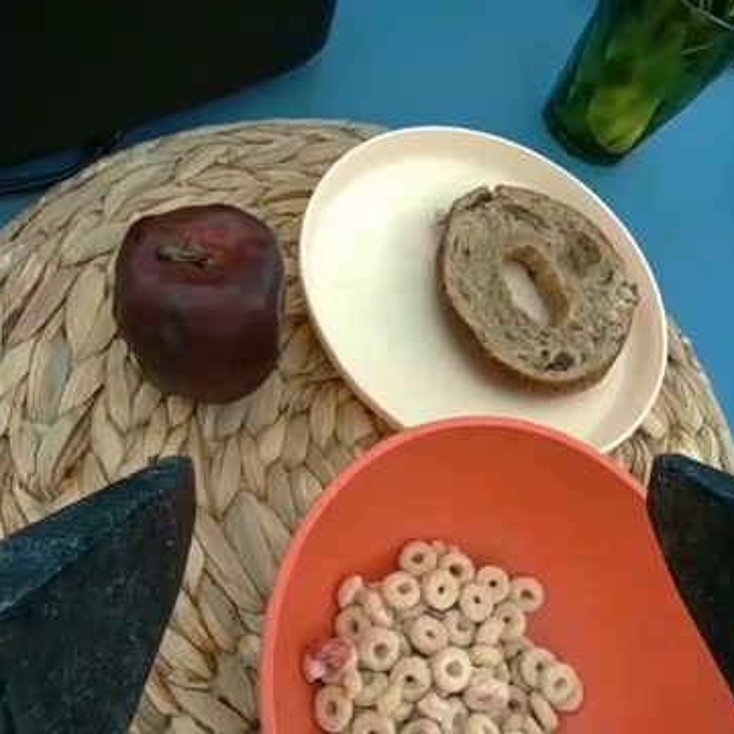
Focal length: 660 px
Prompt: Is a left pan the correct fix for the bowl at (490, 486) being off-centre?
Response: no

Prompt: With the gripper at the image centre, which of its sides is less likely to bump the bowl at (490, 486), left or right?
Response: left

